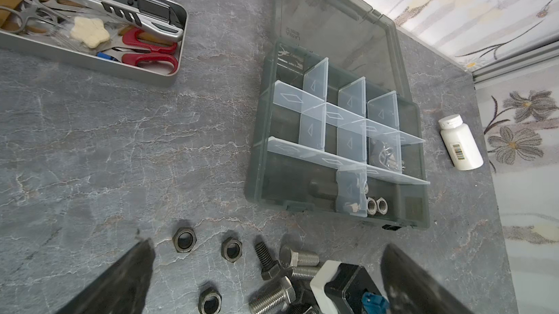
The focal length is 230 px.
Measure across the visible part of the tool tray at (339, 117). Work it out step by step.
Real span ≈ 39.0 cm
Opposite edges: (336, 213), (363, 2)
Apparent span = √((363 - 336)² + (213 - 2)²) = 213 px
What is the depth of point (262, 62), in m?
0.332
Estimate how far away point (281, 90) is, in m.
0.283
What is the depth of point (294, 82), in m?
0.349
